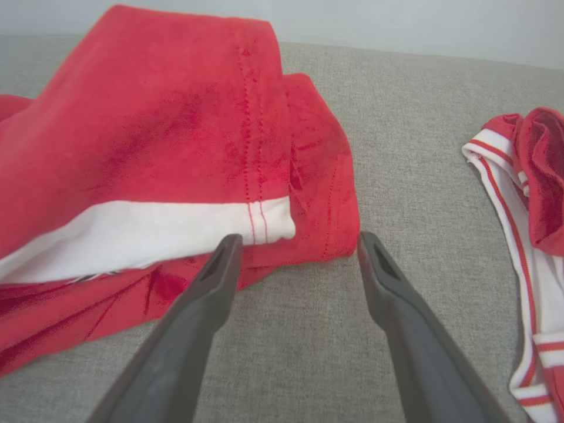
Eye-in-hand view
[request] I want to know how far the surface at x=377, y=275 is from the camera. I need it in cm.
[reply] 8.5
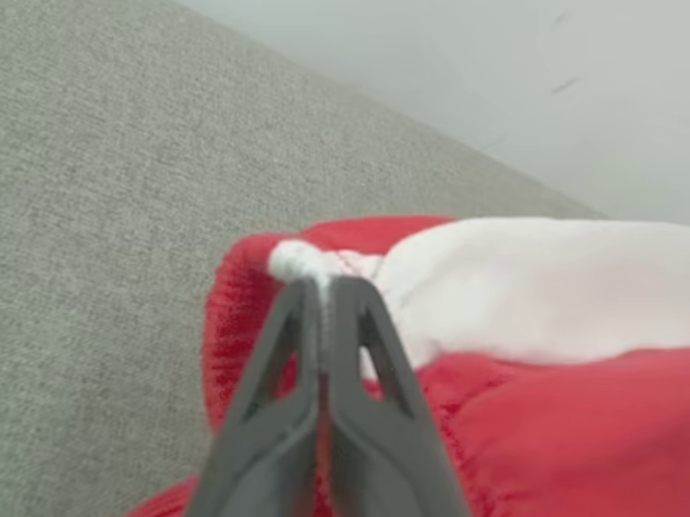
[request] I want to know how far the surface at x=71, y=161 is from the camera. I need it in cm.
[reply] 19.8
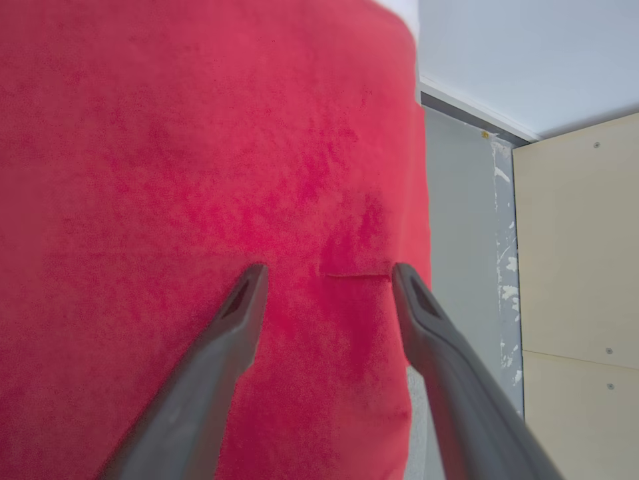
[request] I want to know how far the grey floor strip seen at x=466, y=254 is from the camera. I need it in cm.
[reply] 76.2
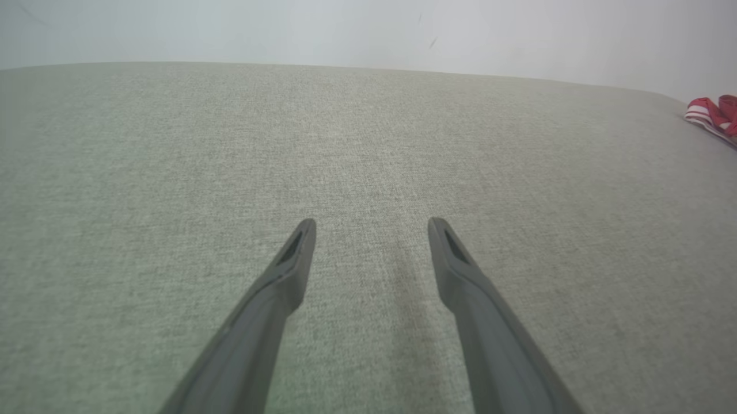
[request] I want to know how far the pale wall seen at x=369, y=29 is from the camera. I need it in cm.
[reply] 45.0
